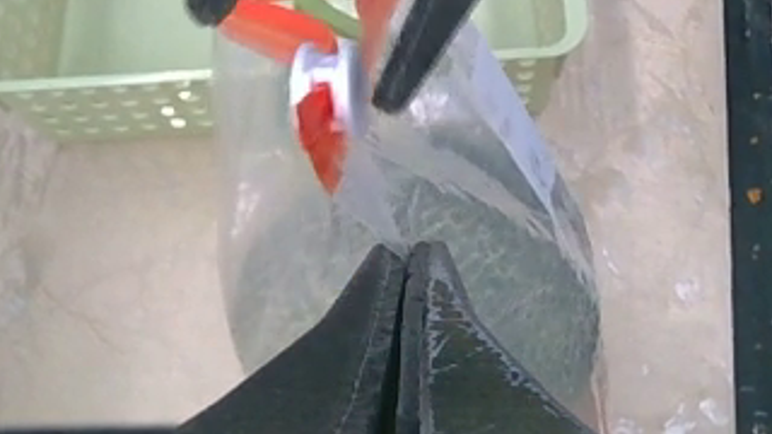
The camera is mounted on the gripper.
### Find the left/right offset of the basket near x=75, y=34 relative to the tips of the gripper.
left 0.208 meters

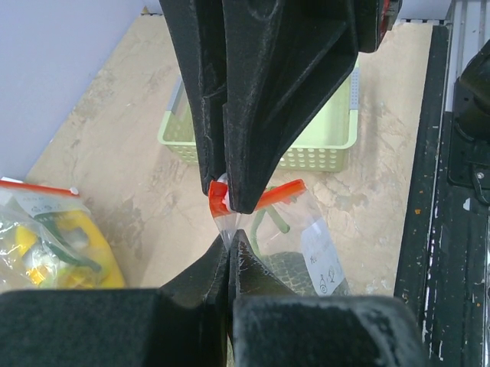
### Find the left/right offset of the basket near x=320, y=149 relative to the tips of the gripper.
right 0.106 meters

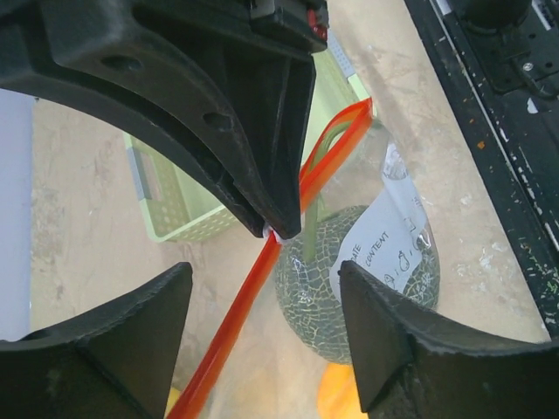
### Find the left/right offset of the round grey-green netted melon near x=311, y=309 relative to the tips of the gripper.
right 0.026 meters

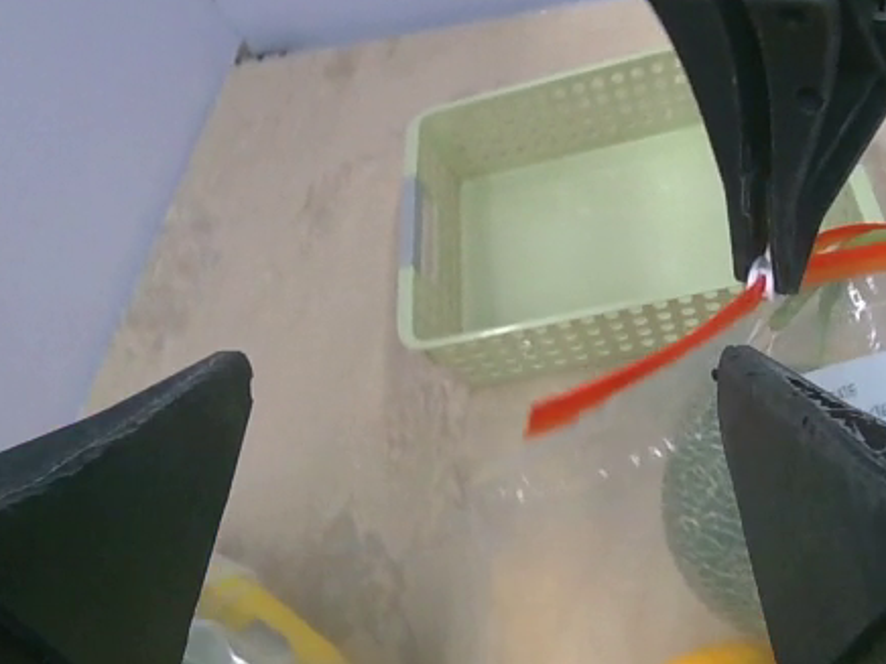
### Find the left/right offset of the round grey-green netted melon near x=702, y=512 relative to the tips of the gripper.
right 0.081 meters

